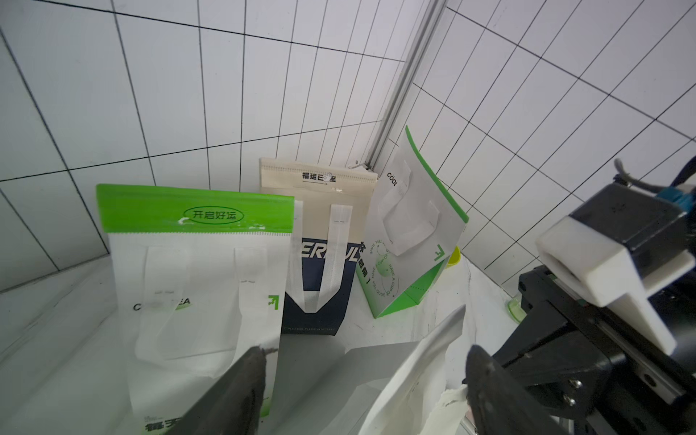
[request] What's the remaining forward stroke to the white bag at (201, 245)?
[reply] 10 cm.
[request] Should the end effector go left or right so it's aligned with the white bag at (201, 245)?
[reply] Left.
